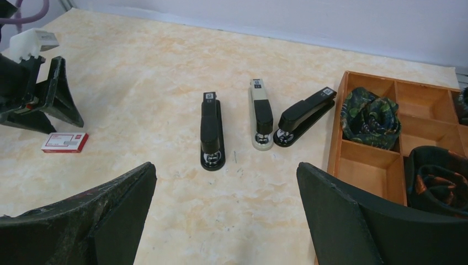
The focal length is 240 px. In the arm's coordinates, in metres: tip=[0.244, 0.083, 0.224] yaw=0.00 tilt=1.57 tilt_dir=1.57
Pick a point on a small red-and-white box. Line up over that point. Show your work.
Small red-and-white box: pixel (64, 142)
Spot straight below the gripper: (238, 255)
Offset right in the image ≈ -0.317 m
Offset up in the image ≈ 0.191 m
Image right, in the arm's axes = (cos(yaw), sin(yaw)) = (cos(0.00), sin(0.00)) = (1.000, 0.000)
Image up, in the arm's axes = (-sin(yaw), cos(yaw)) = (0.000, 1.000)
Move = offset right * image right + offset up * image up = -0.317 * (1.000, 0.000) + 0.191 * (0.000, 1.000) = (-0.317, 0.191) m
New position = tip + move = (0.244, 0.083) + (-0.317, 0.191) = (-0.073, 0.274) m
Distance to move = sqrt((-0.317)^2 + 0.191^2) = 0.370 m
Lined up to begin with (within 0.02 m)? 0.370 >= 0.02, so no
